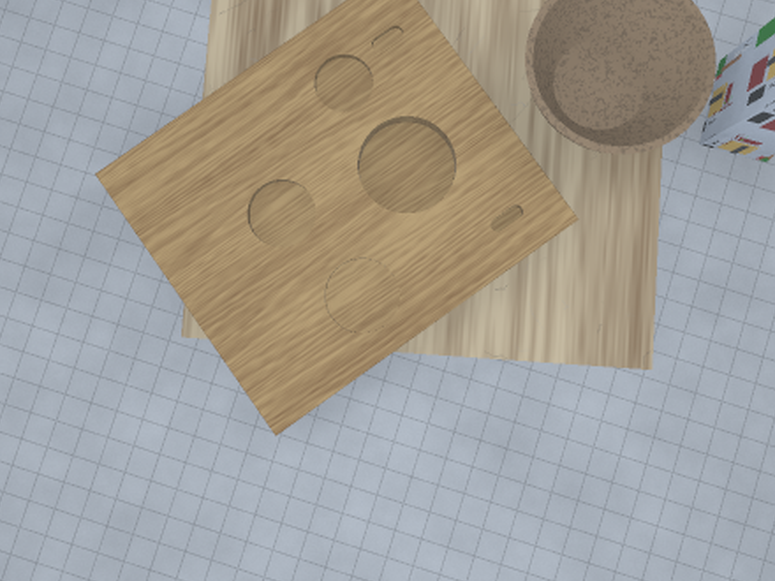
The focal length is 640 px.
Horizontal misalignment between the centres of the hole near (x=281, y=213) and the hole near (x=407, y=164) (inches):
2.9
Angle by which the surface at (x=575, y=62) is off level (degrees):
0
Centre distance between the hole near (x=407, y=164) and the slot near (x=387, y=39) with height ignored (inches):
2.8
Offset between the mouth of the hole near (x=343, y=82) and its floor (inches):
0.2
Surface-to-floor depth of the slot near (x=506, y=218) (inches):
0.2
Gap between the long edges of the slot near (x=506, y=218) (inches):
0.3
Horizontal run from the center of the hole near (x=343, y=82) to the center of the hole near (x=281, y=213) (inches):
3.2
